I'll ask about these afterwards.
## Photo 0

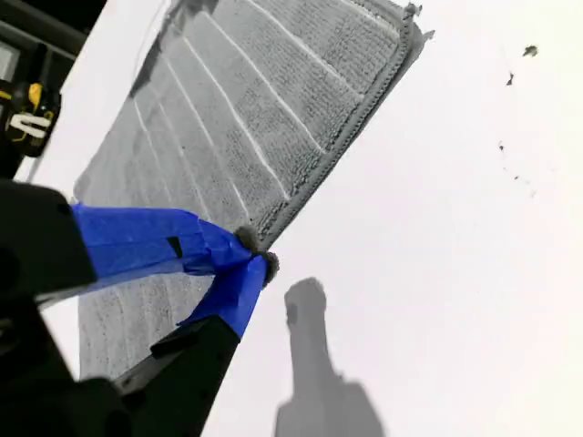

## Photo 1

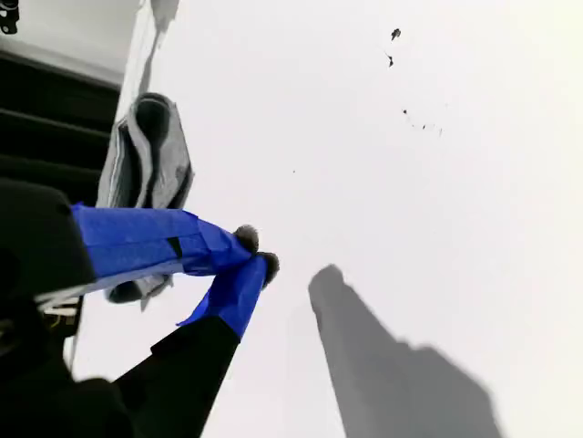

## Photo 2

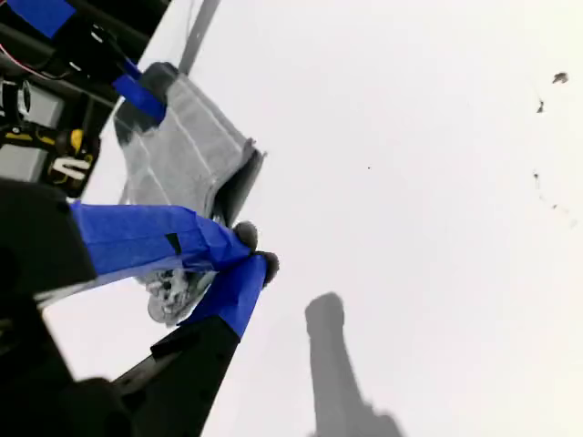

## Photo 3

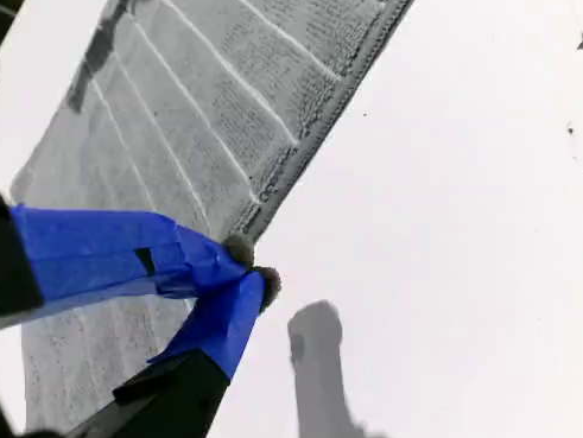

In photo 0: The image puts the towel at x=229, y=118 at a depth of nine inches.
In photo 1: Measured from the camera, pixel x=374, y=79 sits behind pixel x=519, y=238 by two inches.
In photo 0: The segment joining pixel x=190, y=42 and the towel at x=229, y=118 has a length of four inches.
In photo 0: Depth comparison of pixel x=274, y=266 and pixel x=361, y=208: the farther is pixel x=274, y=266.
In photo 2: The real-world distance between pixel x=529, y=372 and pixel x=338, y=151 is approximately four inches.
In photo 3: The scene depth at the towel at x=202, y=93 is nine inches.
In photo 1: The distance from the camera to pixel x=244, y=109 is nine inches.
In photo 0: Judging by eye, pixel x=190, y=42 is twelve inches from the camera.
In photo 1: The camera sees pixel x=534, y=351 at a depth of three inches.
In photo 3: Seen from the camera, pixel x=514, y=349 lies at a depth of four inches.
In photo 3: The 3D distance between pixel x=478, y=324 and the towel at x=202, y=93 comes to six inches.
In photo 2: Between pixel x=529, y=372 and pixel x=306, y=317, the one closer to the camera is pixel x=529, y=372.
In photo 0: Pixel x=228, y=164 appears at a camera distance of eight inches.
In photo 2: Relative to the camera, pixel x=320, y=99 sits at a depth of eight inches.
